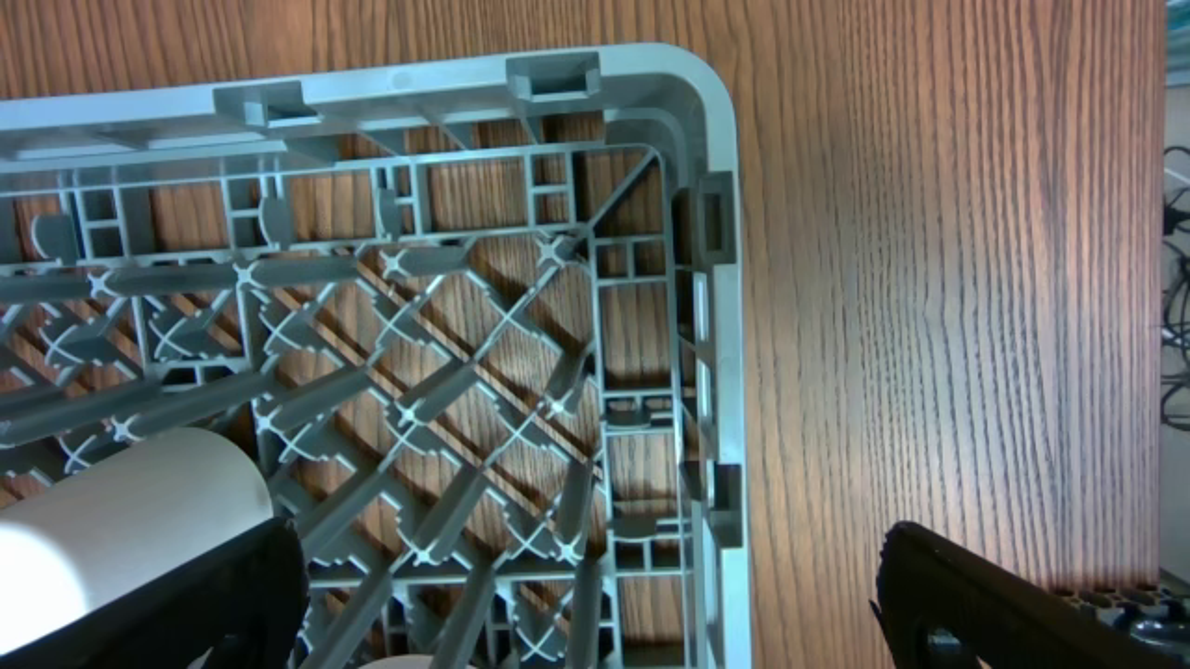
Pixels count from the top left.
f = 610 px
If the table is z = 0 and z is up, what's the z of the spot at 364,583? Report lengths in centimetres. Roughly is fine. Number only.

2

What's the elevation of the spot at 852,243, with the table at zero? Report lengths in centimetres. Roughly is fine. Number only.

0

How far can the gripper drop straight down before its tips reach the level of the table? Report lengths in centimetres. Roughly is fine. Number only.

21

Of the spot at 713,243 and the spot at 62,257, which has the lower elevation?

spot at 62,257

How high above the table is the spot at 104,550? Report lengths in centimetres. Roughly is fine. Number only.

11

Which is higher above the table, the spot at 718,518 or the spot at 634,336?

spot at 718,518

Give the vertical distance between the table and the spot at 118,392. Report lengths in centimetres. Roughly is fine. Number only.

2

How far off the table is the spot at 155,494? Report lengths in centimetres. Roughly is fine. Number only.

8

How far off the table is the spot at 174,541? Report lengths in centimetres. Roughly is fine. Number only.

9

